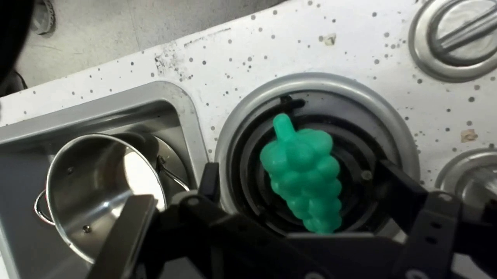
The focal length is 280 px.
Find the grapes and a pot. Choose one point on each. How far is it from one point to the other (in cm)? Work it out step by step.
Grapes: at (304, 174), depth ≈ 17.4 cm
Pot: at (93, 182), depth ≈ 29.8 cm
Gap in the image plane ≈ 19.8 cm
Depth gap = 29.8 - 17.4 = 12.4 cm
Distance = √(gap in the image plane² + depth gap²) = √(19.8² + 12.4²) = 23.4 cm
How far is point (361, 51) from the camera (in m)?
0.189
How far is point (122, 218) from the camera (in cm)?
10.0
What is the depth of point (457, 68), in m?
0.175
